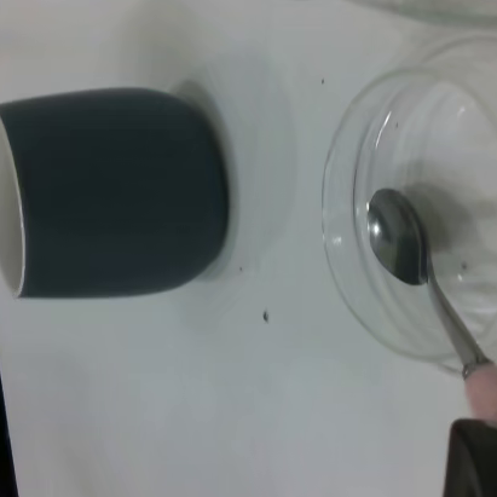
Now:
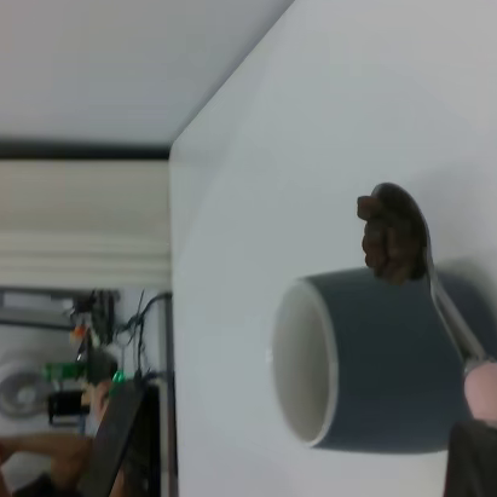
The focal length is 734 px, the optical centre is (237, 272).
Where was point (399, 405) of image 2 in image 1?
[106, 233]
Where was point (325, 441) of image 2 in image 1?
[30, 283]
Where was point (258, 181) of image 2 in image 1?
[23, 48]
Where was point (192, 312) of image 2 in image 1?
out of view
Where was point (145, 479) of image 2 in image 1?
out of view
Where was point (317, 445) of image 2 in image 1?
[24, 290]
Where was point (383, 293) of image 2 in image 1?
[84, 112]
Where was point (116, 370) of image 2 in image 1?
out of view
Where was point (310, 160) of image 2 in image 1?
[60, 8]
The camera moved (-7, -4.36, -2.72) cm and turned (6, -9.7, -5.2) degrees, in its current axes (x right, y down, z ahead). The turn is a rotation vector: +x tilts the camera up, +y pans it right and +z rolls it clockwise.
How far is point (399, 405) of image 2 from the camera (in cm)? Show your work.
Same point in image 1: (106, 233)
Lens distortion: small
Corrected for the turn = (106, 233) rotated by (-6, 9.7, 5.2) degrees = (232, 304)
Disparity in x = 232 - 399 = -167 px
Pixels from centre = 232 - 237 = -5 px
Depth = (focal length * move right - pixels from centre * move ahead) / disparity = (734 * (-7) - (-5) * (-2.72)) / (-167) = (-5138 - 13.6) / (-167) = -5151.6 / (-167) = 30.8 cm
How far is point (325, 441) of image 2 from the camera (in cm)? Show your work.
Same point in image 1: (30, 283)
Lens distortion: small
Corrected for the turn = (30, 283) rotated by (-6, 9.7, 5.2) degrees = (155, 346)
Disparity in x = 155 - 325 = -170 px
Pixels from centre = 155 - 237 = -82 px
Depth = (focal length * move right - pixels from centre * move ahead) / disparity = (734 * (-7) - (-82) * (-2.72)) / (-170) = (-5138 - 223.04) / (-170) = -5361.04 / (-170) = 31.5 cm
